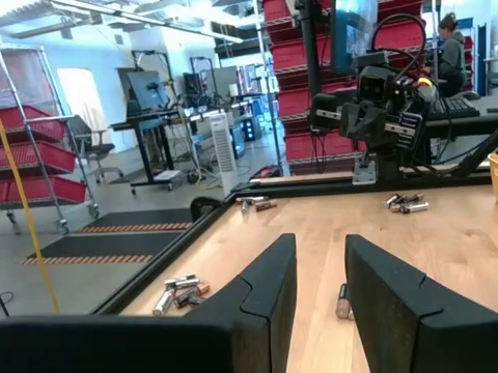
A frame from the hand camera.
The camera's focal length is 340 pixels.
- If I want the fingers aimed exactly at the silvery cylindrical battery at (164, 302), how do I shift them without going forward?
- 0.178 m left, 0.225 m down
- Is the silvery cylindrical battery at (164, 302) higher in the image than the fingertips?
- no
